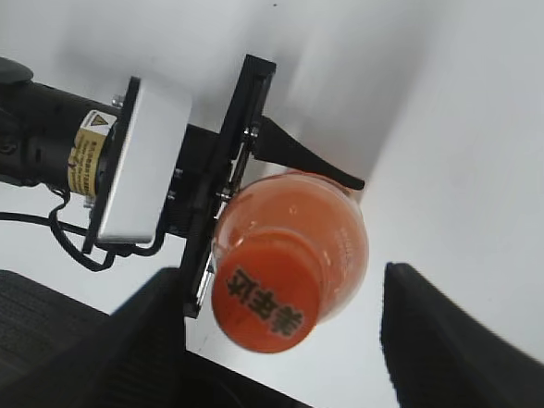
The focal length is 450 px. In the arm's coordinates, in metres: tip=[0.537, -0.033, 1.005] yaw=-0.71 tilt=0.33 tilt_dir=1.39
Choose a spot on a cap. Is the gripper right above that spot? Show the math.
Cap: at (269, 294)
Going straight down, the gripper lands at: (284, 300)
Offset right in the image ≈ -0.003 m
Offset up in the image ≈ 0.003 m
Image right, in the arm's axes = (cos(yaw), sin(yaw)) = (cos(-0.71), sin(-0.71)) = (0.758, -0.652)
Image up, in the arm's axes = (-sin(yaw), cos(yaw)) = (0.652, 0.758)
Move = offset right · image right + offset up · image up = -0.003 · (0.758, -0.652) + 0.003 · (0.652, 0.758) = (0.000, 0.004) m
Target = tip + move = (0.537, -0.033) + (0.000, 0.004) = (0.537, -0.029) m
Length of the move = √(0.000² + 0.004²) = 0.004 m
Lined up (within 0.02 m)? 0.004 < 0.02, so yes
